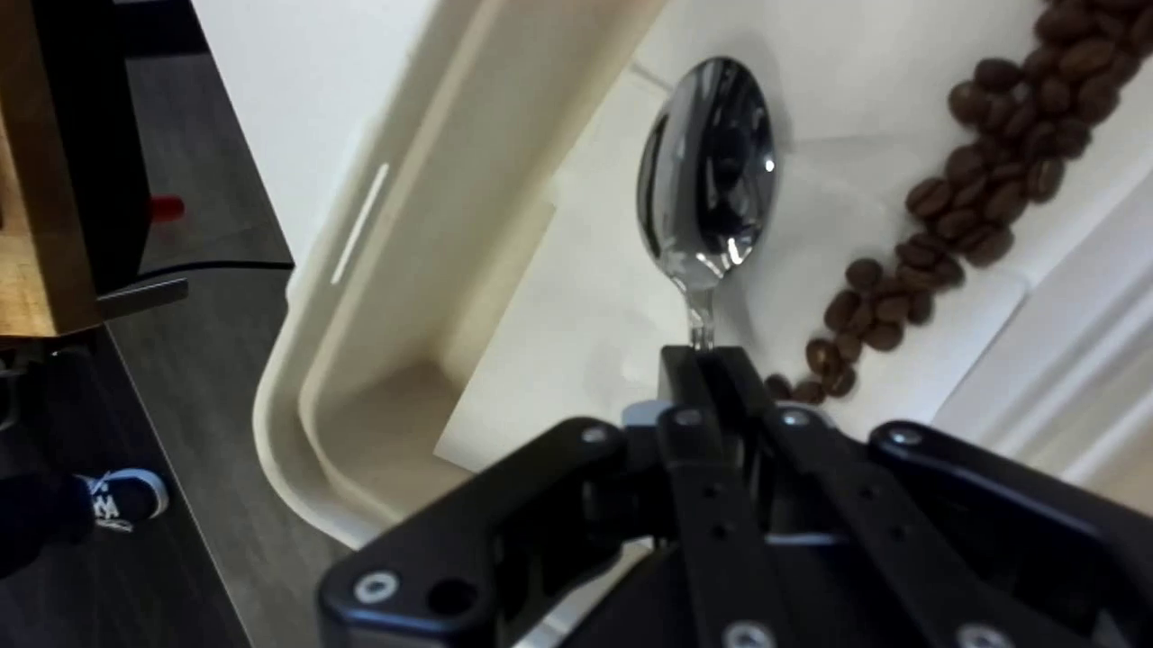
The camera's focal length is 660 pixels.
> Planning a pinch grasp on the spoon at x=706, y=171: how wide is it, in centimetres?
3.4 cm
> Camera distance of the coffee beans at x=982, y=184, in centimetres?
16.5 cm
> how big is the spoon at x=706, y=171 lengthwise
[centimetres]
5.9 cm
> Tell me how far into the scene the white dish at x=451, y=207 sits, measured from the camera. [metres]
0.177 m
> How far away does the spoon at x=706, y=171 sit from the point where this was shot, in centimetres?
15.9 cm
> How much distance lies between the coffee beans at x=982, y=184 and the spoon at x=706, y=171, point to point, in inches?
2.8 in
